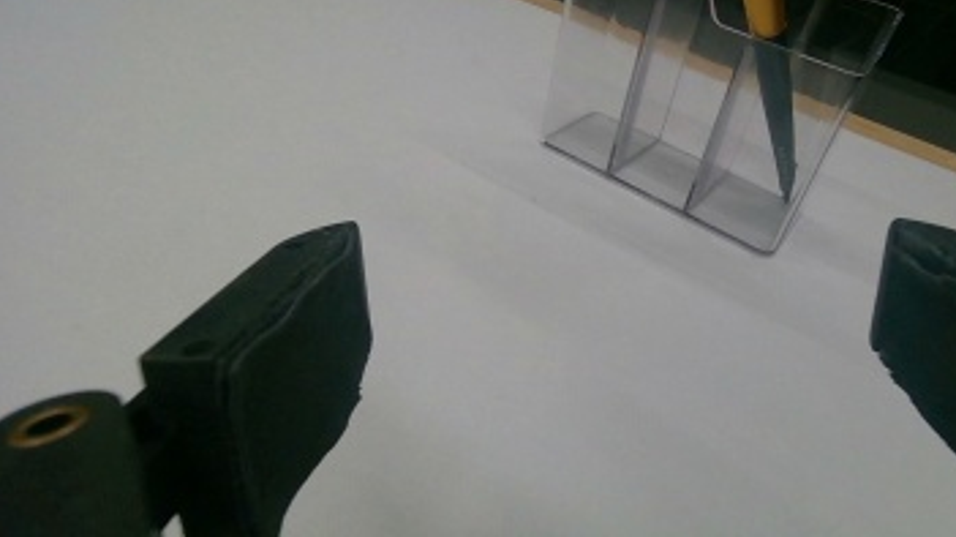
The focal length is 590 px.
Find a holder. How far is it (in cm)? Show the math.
Pixel: (695, 107)
Edge pixels: (567, 1), (833, 134)
Apparent size = √((833 - 567)² + (134 - 1)²) = 297 px
True size ≈ 12.3 cm
Distance = focal length · true size / apparent size = 590 · 12.3 / 297 = 24.4 cm
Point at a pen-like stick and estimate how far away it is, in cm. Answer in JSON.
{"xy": [766, 4], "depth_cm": 21.0}
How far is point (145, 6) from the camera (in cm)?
34.2
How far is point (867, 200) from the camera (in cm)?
32.6
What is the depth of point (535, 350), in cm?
19.3
